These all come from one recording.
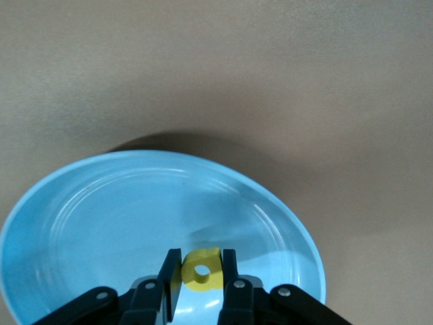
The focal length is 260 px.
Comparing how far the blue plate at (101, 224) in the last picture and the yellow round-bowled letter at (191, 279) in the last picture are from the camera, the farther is the blue plate.
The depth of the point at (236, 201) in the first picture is 15.4 cm.
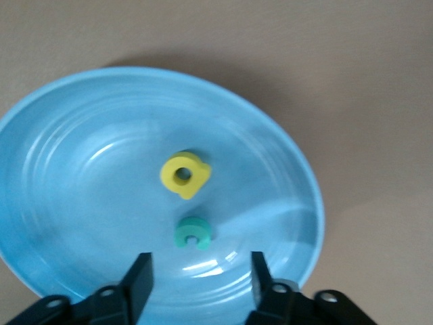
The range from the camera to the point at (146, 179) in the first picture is 15.0 cm.
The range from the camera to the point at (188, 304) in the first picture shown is 18.9 cm.
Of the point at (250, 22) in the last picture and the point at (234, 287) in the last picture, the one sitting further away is the point at (234, 287) in the last picture.
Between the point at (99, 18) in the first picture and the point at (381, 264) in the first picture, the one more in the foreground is the point at (99, 18) in the first picture.
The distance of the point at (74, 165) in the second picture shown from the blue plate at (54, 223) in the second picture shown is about 4.7 cm.
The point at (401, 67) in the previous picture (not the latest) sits 13.1 cm from the camera.
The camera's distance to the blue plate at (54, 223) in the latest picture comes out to 17.0 cm.
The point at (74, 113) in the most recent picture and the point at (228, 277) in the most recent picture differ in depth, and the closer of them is the point at (74, 113) in the most recent picture.
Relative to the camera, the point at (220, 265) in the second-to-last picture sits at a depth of 14.2 cm.
